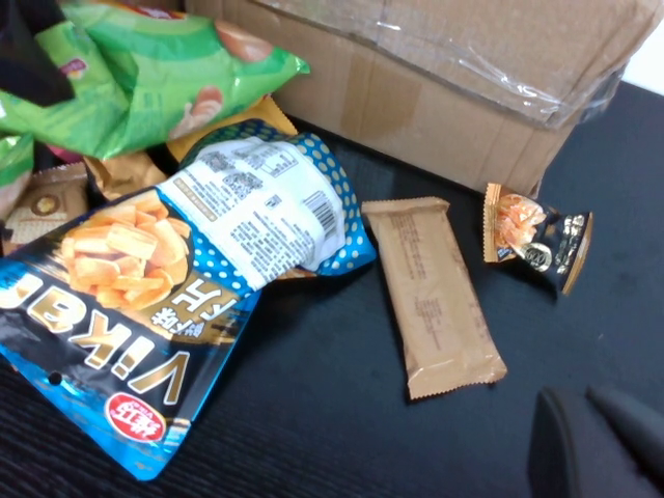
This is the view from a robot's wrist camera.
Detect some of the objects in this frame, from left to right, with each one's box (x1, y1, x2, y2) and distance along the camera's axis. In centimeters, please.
1. green snack bag: [0, 1, 308, 159]; 37.2 cm
2. blue polka dot packet: [0, 120, 376, 480]; 35.1 cm
3. blue snack bag: [0, 240, 260, 480]; 35.3 cm
4. brown snack packet: [2, 162, 88, 255]; 42.3 cm
5. brown snack packet: [84, 151, 167, 200]; 42.3 cm
6. blue snack bag: [181, 119, 377, 279]; 43.9 cm
7. cardboard box: [186, 0, 574, 193]; 44.9 cm
8. cardboard box: [254, 0, 664, 128]; 35.4 cm
9. brown snack packet: [362, 197, 506, 399]; 39.5 cm
10. brown snack packet: [483, 184, 593, 295]; 43.2 cm

